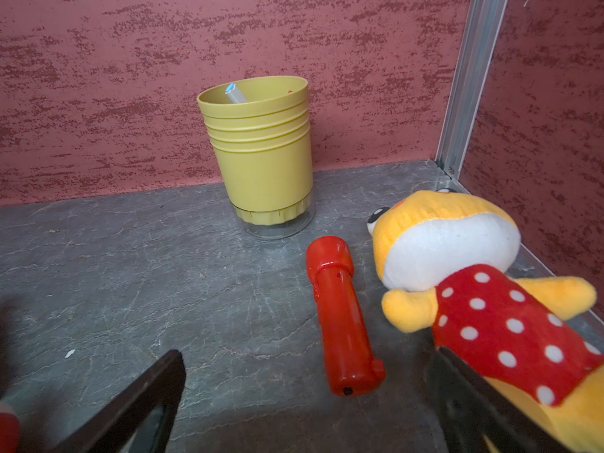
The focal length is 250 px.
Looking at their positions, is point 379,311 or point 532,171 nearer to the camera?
point 379,311

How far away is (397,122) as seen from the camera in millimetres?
436

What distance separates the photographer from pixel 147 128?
1.391 ft

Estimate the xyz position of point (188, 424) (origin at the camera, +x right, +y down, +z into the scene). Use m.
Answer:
(-0.081, 0.131, 0.184)

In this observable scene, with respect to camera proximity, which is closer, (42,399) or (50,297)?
(42,399)

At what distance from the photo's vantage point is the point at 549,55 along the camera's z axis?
0.917ft

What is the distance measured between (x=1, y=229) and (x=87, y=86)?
0.836ft

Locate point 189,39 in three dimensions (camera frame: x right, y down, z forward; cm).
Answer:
(-15.8, -24.6, 35.6)

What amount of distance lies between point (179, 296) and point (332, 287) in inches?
6.56

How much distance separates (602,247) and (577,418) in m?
0.232

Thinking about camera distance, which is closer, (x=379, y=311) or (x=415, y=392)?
(x=415, y=392)

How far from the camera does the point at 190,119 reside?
418 mm

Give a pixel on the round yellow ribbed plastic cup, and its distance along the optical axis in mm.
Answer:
(263,157), 252 mm

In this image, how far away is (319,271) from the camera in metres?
0.233

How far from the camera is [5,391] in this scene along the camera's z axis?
0.702 feet

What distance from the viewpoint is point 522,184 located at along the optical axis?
1.095 ft

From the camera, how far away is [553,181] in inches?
11.46

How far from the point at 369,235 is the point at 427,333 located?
12.4cm
